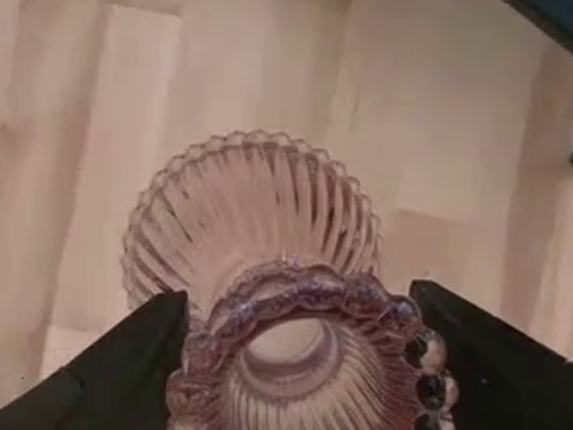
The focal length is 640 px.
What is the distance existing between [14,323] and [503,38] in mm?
327

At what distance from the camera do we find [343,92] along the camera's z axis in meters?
0.364

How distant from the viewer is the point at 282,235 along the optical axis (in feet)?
0.387

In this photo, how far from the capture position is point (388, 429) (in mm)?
90

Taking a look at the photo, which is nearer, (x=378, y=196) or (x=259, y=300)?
(x=259, y=300)

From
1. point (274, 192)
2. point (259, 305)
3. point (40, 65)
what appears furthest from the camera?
point (40, 65)

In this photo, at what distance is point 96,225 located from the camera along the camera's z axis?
362mm

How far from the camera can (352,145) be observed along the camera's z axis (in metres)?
0.367

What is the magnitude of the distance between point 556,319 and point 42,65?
33.2 centimetres

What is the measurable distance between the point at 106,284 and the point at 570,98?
287 mm

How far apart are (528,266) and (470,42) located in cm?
13.4

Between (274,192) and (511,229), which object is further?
(511,229)

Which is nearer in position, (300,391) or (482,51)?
(300,391)

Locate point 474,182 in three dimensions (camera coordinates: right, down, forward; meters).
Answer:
(0.106, -0.019, 0.373)

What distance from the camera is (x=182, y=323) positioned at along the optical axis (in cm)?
9.1

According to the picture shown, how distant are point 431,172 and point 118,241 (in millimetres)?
185

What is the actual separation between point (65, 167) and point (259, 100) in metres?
0.118

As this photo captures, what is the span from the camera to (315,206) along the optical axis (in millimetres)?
118

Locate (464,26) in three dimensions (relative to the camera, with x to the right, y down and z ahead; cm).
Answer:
(9.9, -10.7, 36.4)

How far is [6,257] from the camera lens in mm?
361

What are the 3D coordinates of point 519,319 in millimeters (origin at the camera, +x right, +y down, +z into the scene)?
(134, 61, 382)

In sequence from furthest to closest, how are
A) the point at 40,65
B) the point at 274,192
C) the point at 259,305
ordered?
the point at 40,65 → the point at 274,192 → the point at 259,305

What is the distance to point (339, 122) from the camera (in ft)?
1.198
